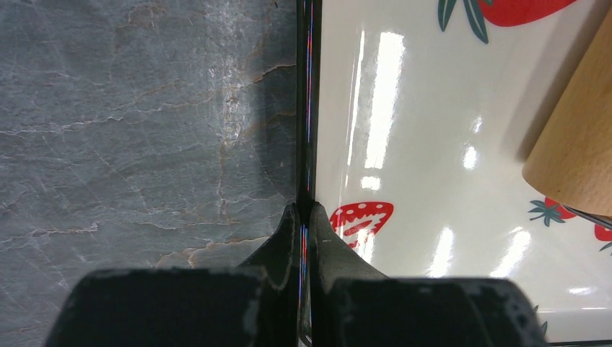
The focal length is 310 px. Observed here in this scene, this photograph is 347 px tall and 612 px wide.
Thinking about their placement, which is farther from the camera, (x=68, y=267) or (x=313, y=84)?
(x=68, y=267)

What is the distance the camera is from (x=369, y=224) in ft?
0.557

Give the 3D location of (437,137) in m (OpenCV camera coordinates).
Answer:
(0.059, -0.017, 0.145)

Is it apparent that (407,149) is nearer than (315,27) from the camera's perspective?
No

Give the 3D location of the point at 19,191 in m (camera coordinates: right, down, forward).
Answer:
(-0.139, 0.008, 0.148)

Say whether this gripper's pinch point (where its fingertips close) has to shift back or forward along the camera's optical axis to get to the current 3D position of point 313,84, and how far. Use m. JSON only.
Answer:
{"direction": "back", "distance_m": 0.020}

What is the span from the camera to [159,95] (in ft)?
0.423

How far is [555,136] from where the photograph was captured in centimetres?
13.5

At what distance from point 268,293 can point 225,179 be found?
0.390 feet

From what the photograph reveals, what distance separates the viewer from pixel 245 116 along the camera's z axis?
0.447 ft

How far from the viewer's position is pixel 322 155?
147 mm

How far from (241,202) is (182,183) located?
0.096 ft

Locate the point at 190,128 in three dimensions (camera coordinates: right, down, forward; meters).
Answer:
(-0.053, -0.020, 0.137)

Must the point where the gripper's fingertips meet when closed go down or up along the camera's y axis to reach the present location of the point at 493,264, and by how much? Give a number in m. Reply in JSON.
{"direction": "down", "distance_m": 0.037}

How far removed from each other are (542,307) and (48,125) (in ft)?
1.017

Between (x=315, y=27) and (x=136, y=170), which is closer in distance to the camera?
(x=315, y=27)

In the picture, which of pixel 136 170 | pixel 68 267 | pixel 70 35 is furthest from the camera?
pixel 68 267

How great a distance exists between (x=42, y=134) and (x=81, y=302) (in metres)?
0.141

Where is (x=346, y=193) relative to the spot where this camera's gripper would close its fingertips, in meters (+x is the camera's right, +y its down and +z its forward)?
(0.020, -0.009, 0.009)

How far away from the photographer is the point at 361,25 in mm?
119

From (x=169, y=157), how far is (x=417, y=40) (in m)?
0.118

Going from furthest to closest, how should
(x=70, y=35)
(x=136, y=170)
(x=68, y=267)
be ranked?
(x=68, y=267)
(x=136, y=170)
(x=70, y=35)

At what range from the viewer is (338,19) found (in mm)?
118

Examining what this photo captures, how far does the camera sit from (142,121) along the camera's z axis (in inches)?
5.28

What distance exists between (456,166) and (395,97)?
5.0 cm

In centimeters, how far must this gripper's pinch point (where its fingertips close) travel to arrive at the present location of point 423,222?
6.8

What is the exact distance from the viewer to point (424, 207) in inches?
6.52
